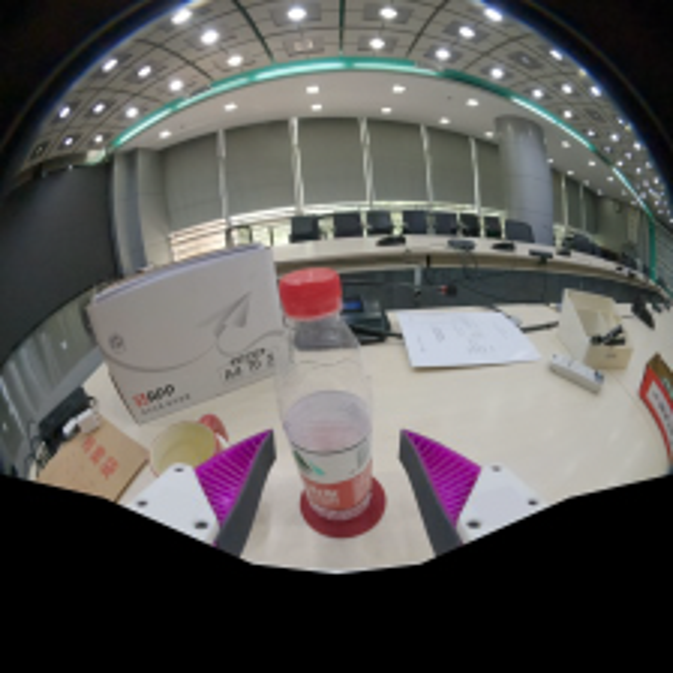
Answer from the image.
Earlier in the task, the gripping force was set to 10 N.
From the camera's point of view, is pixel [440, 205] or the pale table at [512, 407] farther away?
pixel [440, 205]
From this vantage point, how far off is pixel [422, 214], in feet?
15.3 feet
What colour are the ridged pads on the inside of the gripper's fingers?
They are bright purple.
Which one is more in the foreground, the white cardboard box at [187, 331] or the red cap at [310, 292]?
the red cap
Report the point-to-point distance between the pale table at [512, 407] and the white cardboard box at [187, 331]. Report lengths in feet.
1.6 feet
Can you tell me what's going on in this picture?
A gripper with two fingers is facing a plastic bottle on a pale table in a large meeting room, with boxes, papers and a cup nearby.
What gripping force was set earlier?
10 N
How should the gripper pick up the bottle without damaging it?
Close the fingers gently around its sides and lift it straight up, since the thin plastic could get squashed.
